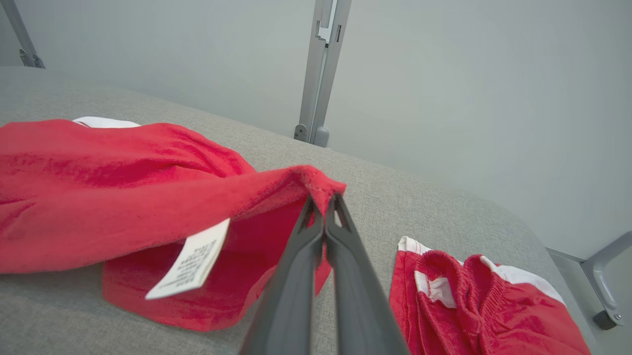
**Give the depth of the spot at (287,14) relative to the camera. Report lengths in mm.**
Measured from the camera, the spot at (287,14) is 558 millimetres away.

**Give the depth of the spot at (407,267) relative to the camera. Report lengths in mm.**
Measured from the camera, the spot at (407,267) is 241 millimetres away.

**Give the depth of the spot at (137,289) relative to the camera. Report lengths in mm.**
Measured from the camera, the spot at (137,289) is 174 millimetres away.

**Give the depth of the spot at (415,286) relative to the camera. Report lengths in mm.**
Measured from the camera, the spot at (415,286) is 219 millimetres away.

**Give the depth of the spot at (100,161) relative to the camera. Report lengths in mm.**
Measured from the camera, the spot at (100,161) is 215 millimetres away.

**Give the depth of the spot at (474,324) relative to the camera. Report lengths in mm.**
Measured from the camera, the spot at (474,324) is 175 millimetres away.

